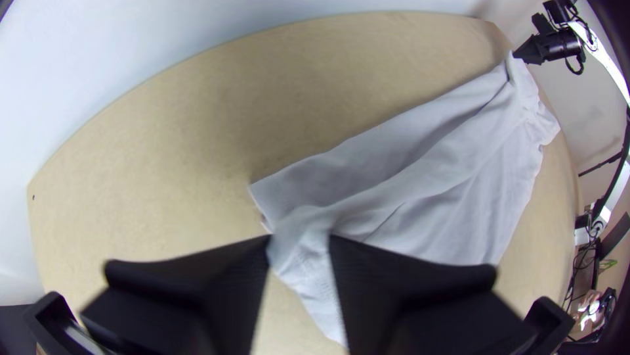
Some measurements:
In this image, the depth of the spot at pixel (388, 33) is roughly 0.24 meters.
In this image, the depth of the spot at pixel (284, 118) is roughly 0.18 meters.
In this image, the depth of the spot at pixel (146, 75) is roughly 0.18 meters.
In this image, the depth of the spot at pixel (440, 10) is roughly 0.33 meters.
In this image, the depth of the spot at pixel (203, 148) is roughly 0.17 meters.
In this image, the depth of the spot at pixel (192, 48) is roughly 0.20 meters.
